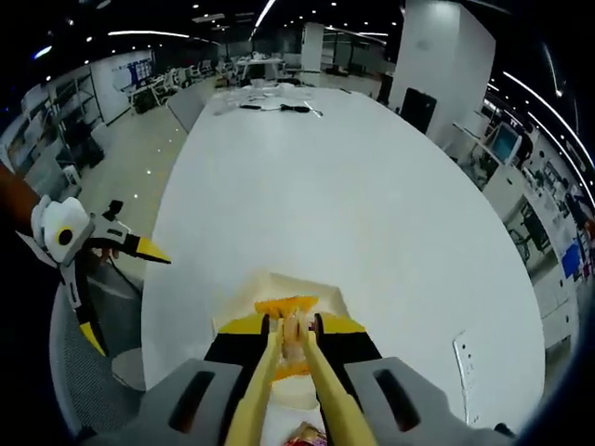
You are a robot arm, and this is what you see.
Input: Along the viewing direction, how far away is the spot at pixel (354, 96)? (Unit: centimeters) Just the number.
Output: 116
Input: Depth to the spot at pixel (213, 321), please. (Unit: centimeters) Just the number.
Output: 27
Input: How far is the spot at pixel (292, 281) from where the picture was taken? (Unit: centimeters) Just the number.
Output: 30
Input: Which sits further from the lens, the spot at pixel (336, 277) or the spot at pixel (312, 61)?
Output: spot at pixel (312, 61)
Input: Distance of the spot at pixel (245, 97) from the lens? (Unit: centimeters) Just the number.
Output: 93
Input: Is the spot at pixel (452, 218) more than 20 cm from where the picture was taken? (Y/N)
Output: Y
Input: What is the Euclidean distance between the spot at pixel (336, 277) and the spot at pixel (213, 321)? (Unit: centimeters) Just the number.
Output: 22
